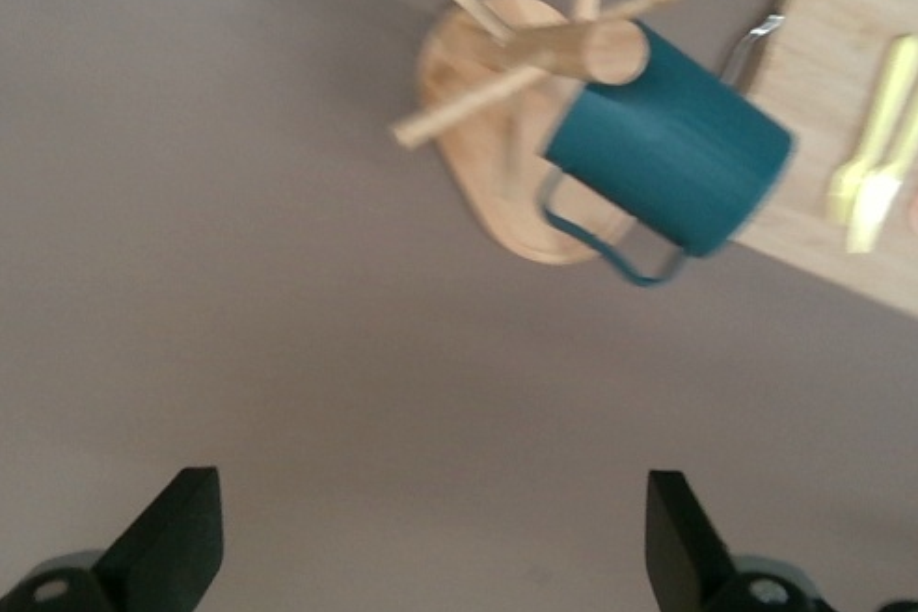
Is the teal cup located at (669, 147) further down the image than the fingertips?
no
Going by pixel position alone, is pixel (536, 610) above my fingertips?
no
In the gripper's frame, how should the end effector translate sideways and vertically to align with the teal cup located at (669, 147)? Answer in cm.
9.4 centimetres right, then 8.9 centimetres up
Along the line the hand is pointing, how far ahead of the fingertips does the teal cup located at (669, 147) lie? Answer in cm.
16.3 centimetres
